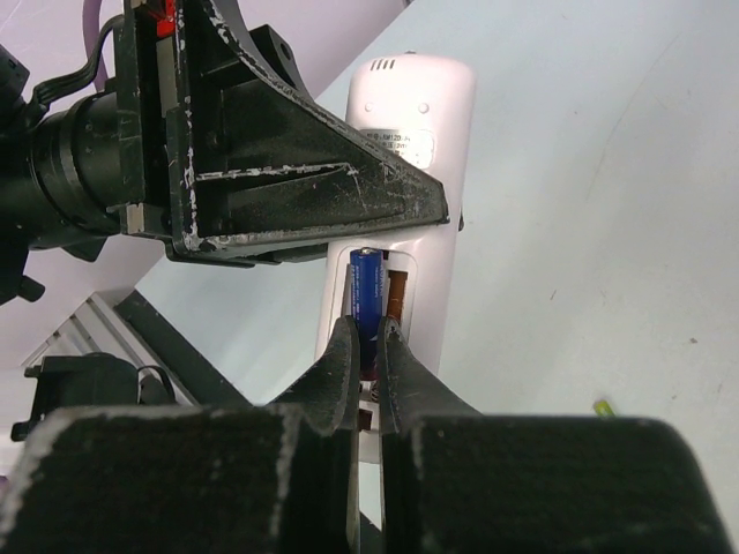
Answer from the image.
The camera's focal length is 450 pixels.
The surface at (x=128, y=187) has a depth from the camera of 150mm.
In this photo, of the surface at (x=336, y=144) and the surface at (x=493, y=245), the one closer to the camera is the surface at (x=336, y=144).
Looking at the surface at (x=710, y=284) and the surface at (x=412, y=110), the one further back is the surface at (x=710, y=284).
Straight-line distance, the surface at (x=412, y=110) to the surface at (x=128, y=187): 98mm.
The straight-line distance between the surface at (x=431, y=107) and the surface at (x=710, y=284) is 316mm.
